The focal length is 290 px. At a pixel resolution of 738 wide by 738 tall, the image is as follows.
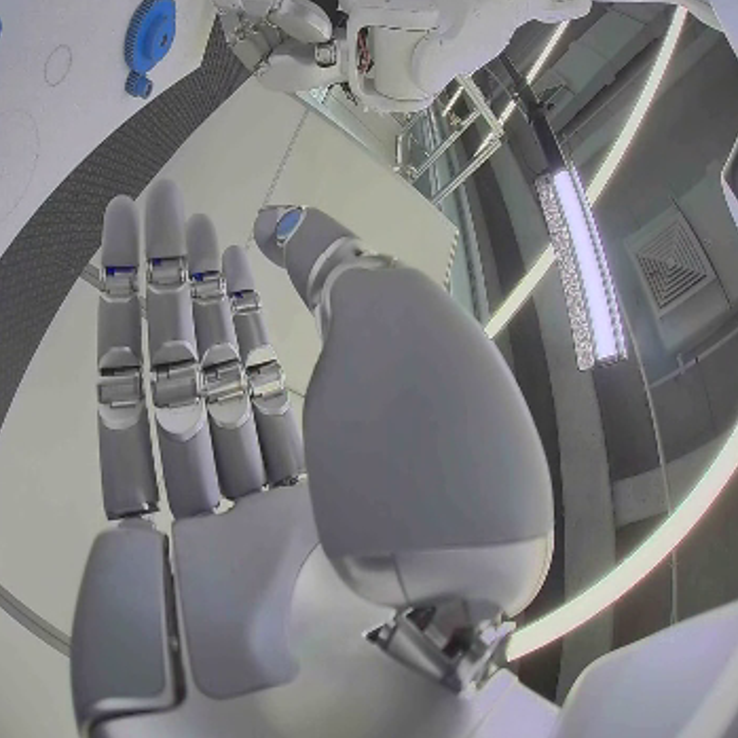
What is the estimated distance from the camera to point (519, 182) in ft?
7.80

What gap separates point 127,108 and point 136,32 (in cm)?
8.4

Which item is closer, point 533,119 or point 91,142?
point 91,142

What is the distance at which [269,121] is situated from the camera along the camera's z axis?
109.3 cm

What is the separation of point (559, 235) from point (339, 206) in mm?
1041

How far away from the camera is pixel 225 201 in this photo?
113.6 cm

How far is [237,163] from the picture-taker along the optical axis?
43.48 inches

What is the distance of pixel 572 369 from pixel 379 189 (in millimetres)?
1772

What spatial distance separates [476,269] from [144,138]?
2.79 metres

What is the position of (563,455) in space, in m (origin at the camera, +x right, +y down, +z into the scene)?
(1.538, 0.581, 2.012)

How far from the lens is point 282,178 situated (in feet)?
3.93

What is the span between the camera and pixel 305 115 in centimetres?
112.5

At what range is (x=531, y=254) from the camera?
226.4 centimetres

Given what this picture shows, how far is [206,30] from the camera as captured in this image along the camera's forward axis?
204 mm

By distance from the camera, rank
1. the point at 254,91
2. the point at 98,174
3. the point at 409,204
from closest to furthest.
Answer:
the point at 98,174
the point at 254,91
the point at 409,204

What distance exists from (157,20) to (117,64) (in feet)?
0.15

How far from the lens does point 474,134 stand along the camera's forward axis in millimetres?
3073

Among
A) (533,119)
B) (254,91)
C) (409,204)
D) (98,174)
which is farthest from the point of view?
(409,204)

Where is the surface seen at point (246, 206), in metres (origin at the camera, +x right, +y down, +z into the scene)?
(-0.573, -0.615, 1.177)

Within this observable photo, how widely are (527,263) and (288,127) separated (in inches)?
85.10

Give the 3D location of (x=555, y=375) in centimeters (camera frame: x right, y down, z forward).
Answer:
(150.0, 8.5, 209.7)

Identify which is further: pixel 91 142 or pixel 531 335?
pixel 531 335

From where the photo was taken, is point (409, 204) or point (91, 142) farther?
point (409, 204)
